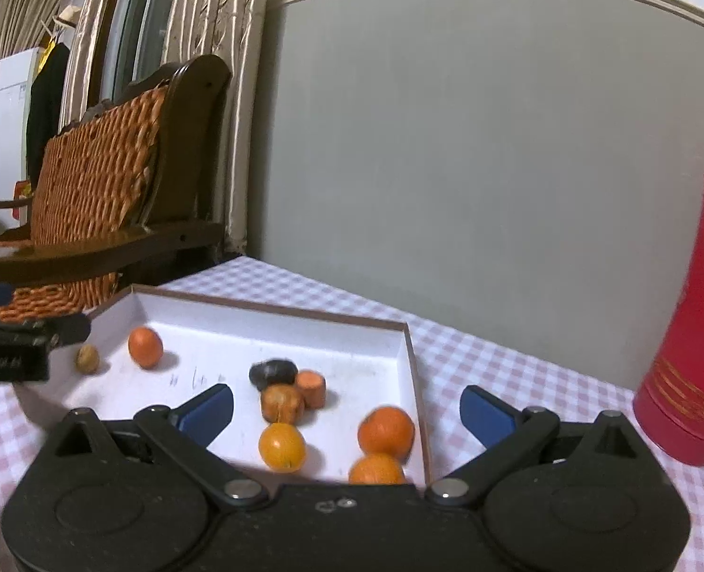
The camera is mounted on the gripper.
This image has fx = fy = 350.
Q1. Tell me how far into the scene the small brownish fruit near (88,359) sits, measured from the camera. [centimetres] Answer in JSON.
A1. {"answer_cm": 26.3}

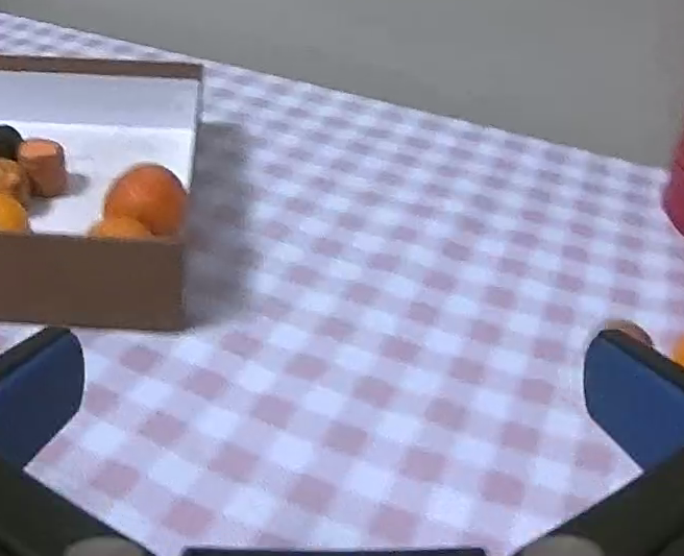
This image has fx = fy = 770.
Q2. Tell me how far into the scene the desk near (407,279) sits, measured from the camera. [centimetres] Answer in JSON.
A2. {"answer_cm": 37.7}

